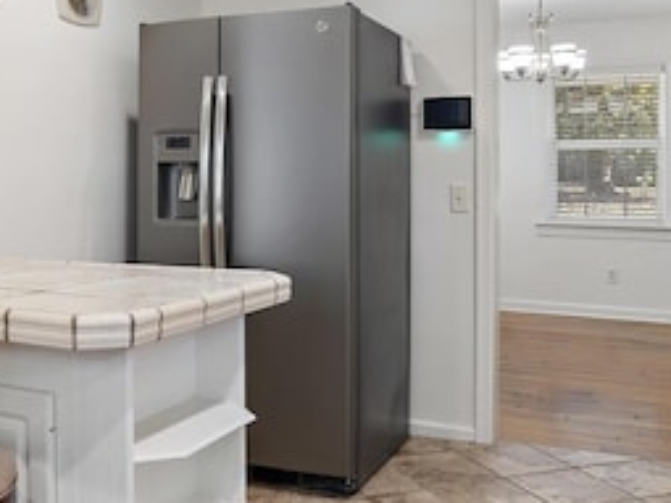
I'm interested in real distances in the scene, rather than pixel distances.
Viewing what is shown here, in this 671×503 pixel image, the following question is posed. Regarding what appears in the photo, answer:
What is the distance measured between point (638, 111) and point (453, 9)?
12.9 feet

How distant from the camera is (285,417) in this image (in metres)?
3.37

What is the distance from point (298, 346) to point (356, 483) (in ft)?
1.85

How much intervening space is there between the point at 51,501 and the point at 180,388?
39cm

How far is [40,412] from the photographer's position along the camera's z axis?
1.74 meters

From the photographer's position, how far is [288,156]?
3.31 meters

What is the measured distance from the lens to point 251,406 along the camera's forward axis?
3462 mm

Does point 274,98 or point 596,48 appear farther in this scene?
point 596,48

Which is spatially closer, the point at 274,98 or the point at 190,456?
the point at 190,456

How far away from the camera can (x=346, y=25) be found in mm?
3226

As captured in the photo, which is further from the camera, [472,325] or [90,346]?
[472,325]

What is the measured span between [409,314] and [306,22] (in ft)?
4.77

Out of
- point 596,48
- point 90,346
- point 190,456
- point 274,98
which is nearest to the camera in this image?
point 90,346

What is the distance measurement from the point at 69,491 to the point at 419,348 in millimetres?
2507

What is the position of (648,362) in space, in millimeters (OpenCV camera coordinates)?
(1995, 713, 5918)

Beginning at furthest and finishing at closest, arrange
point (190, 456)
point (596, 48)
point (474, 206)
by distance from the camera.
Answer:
point (596, 48)
point (474, 206)
point (190, 456)

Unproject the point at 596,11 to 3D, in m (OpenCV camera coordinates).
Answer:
(1.99, -1.86, 6.98)

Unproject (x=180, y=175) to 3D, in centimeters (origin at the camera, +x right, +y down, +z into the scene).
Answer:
(-65, -32, 355)

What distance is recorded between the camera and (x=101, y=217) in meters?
3.67

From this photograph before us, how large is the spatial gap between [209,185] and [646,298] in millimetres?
5028

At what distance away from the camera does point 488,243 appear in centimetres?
395

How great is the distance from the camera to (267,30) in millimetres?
3320

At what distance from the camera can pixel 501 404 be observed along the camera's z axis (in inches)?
189
